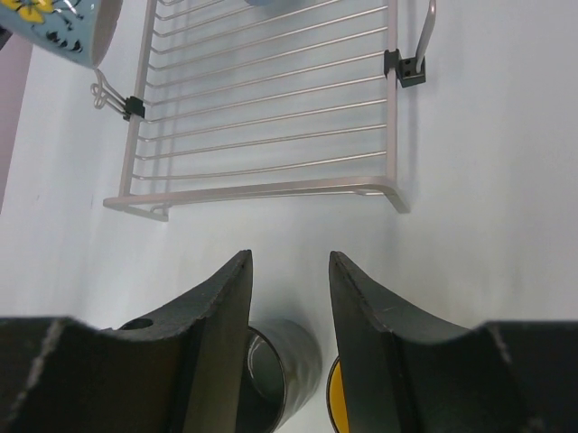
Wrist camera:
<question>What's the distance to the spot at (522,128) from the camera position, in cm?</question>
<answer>29.2</answer>
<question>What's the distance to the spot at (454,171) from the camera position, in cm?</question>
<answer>31.0</answer>
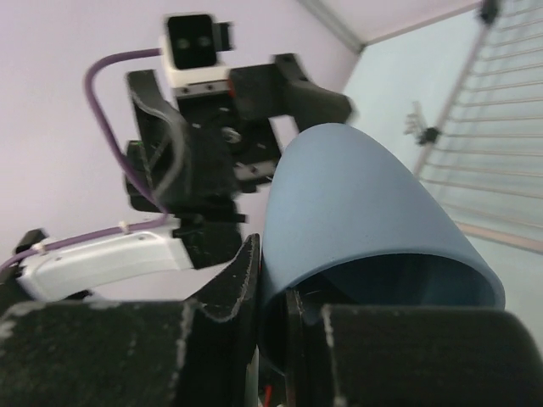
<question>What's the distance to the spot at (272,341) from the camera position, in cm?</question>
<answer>10.1</answer>
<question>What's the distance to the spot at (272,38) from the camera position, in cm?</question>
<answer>79.3</answer>
